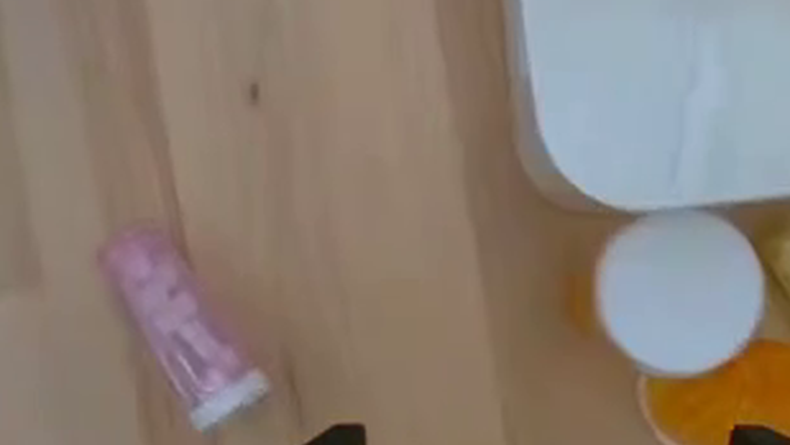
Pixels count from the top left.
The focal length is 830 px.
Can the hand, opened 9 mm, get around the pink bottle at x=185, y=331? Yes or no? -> No
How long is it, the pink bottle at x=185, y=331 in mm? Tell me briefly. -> At full length, the pink bottle at x=185, y=331 measures close to 66 mm.
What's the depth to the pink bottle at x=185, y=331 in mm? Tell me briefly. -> The estimated depth of the pink bottle at x=185, y=331 from the camera is 256 mm.
